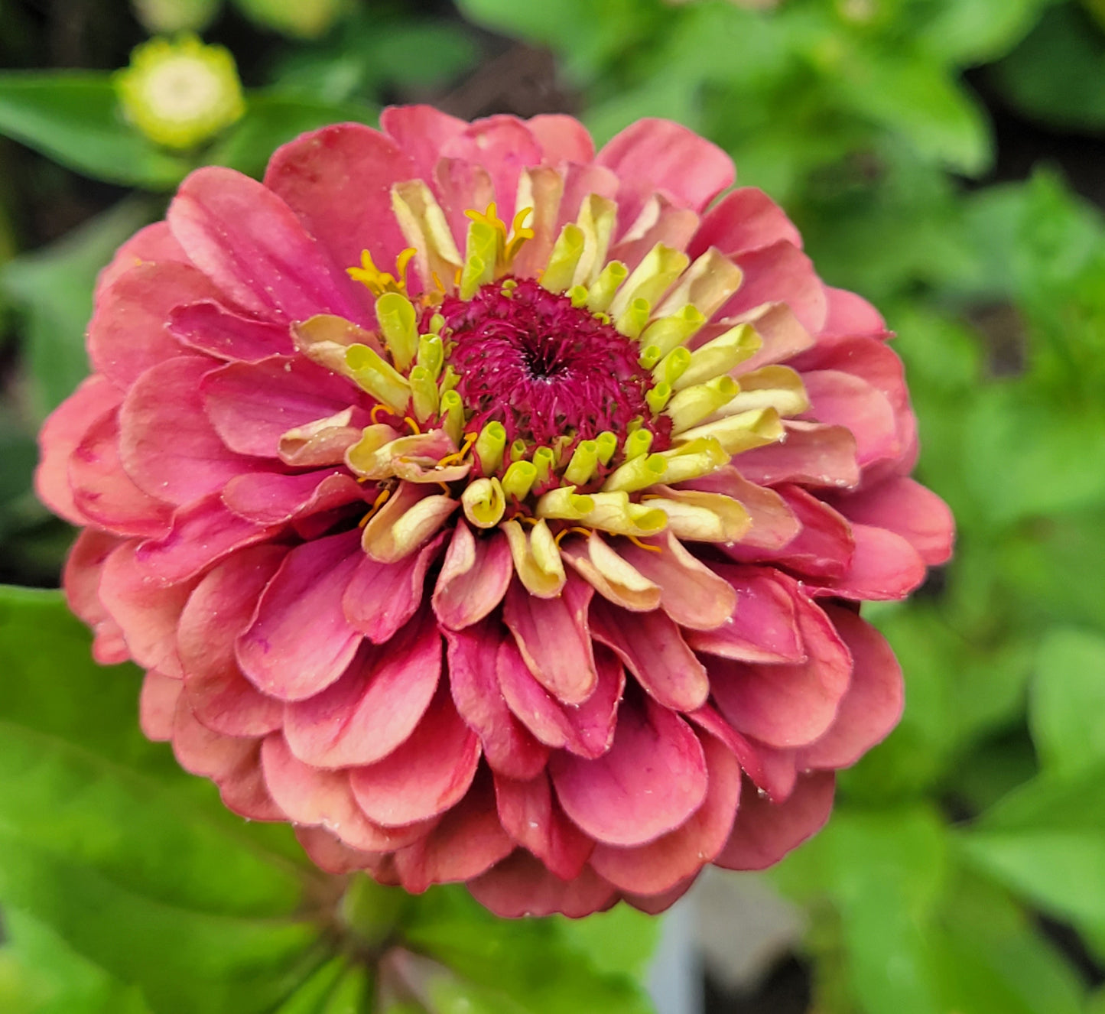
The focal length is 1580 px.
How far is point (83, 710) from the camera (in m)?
0.136
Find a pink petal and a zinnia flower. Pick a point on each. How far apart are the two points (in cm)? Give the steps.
Pink petal: pixel (256, 248), depth ≈ 12.3 cm
Zinnia flower: pixel (496, 504), depth ≈ 11.7 cm
Difference across the image ≈ 2.8 cm
Depth difference = 12.3 − 11.7 = 0.6 cm
Straight-line distance = √(difference across the image² + depth difference²) = √(2.8² + 0.6²) = 2.9 cm
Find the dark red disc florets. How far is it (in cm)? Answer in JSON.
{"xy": [544, 367], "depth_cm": 12.4}
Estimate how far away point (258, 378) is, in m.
0.117
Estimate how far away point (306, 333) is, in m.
0.118
